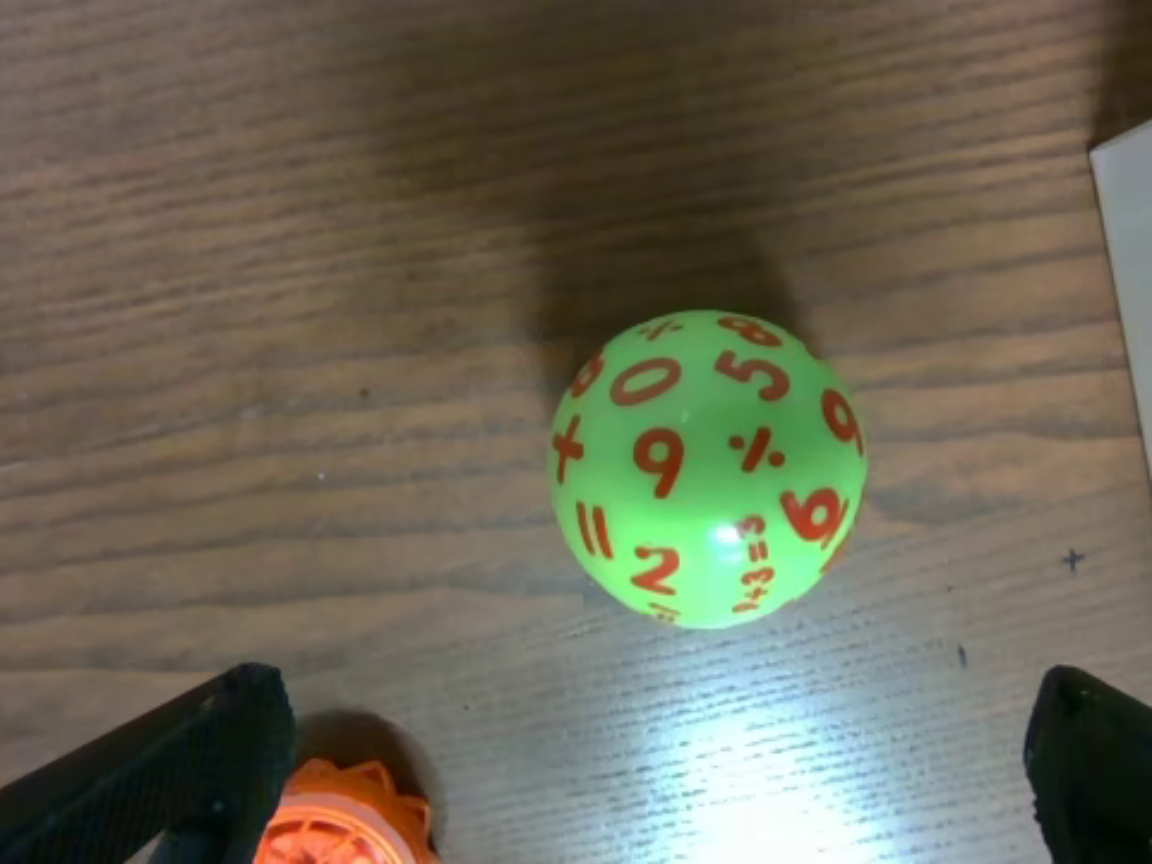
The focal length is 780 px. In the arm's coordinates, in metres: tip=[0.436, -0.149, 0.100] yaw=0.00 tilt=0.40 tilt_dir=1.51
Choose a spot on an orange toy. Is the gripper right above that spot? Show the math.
Orange toy: pixel (344, 824)
Spot straight below the gripper: (634, 598)
Offset right in the picture ≈ -0.068 m
Offset up in the picture ≈ -0.064 m
Picture right, in the arm's axes = (cos(yaw), sin(yaw)) = (cos(0.00), sin(0.00)) = (1.000, 0.000)
Picture up, in the arm's axes = (-sin(yaw), cos(yaw)) = (0.000, 1.000)
Move = offset right × picture right + offset up × picture up = -0.068 × (1.000, 0.000) + (-0.064) × (0.000, 1.000) = (-0.068, -0.064) m
Target = tip + move = (0.436, -0.149) + (-0.068, -0.064) = (0.368, -0.213) m
Distance to move = √((-0.068)² + (-0.064)²) = 0.093 m
Lined up (within 0.02 m)? 0.093 ≥ 0.02, so no
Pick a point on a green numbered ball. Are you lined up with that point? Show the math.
Green numbered ball: pixel (706, 442)
Spot straight below the gripper: (634, 598)
Offset right in the picture ≈ 0.013 m
Offset up in the picture ≈ 0.030 m
Picture right, in the arm's axes = (cos(yaw), sin(yaw)) = (cos(0.00), sin(0.00)) = (1.000, 0.000)
Picture up, in the arm's axes = (-sin(yaw), cos(yaw)) = (0.000, 1.000)
Move = offset right × picture right + offset up × picture up = 0.013 × (1.000, 0.000) + 0.030 × (0.000, 1.000) = (0.013, 0.030) m
Target = tip + move = (0.436, -0.149) + (0.013, 0.030) = (0.449, -0.119) m
Distance to move = √(0.013² + 0.030²) = 0.033 m
Lined up (within 0.02 m)? 0.033 ≥ 0.02, so no
